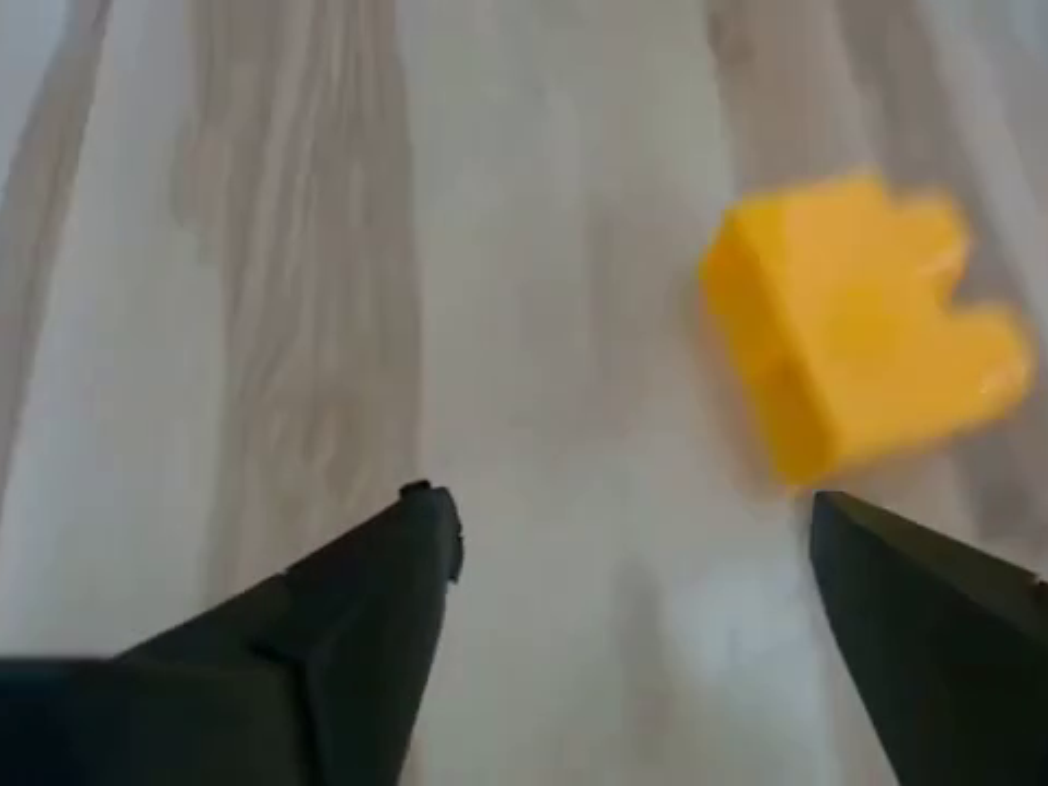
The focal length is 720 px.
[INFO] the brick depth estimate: 0.152 meters
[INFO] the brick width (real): 0.060 meters
